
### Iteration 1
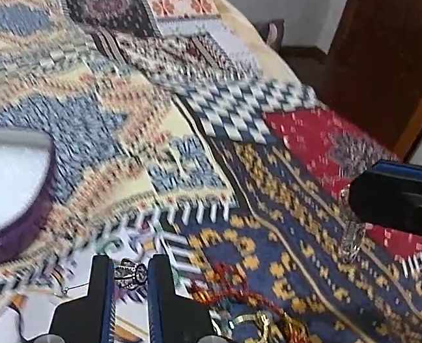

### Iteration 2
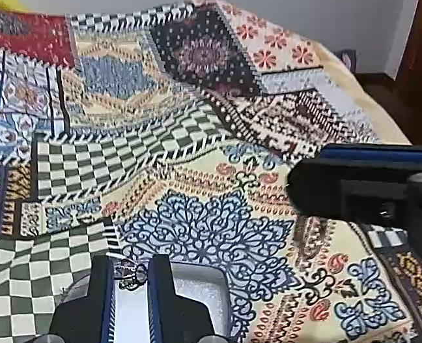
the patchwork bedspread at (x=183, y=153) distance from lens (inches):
15.0
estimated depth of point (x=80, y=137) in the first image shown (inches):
12.3
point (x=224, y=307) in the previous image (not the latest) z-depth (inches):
7.8
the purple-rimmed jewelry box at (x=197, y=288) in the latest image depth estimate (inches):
9.0
